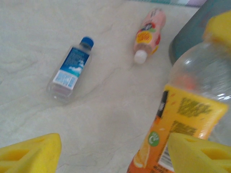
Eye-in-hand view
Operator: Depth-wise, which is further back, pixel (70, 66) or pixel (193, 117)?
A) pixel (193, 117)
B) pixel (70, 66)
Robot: B
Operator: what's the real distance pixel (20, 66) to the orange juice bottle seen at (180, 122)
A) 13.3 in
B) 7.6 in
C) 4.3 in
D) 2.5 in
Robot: A
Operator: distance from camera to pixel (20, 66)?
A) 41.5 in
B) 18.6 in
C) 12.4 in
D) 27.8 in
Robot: C
